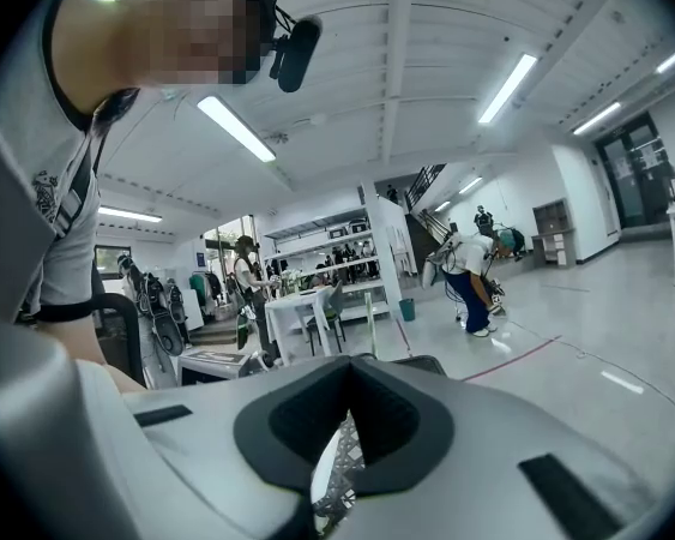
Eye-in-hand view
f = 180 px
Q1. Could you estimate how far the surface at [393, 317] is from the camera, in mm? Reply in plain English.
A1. Relative to the camera, the surface at [393, 317] sits at a depth of 2256 mm.

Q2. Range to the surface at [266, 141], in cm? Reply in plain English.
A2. Relative to the camera, the surface at [266, 141] sits at a depth of 176.0 cm.

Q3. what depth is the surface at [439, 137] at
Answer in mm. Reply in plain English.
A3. The surface at [439, 137] appears at a camera distance of 2077 mm.

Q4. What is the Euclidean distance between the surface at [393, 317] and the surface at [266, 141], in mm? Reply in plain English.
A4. Straight-line distance, the surface at [393, 317] to the surface at [266, 141]: 2664 mm.

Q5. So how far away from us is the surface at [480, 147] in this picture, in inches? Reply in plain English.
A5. The surface at [480, 147] is at a depth of 82.5 in.

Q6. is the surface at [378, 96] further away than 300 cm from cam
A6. Nope.

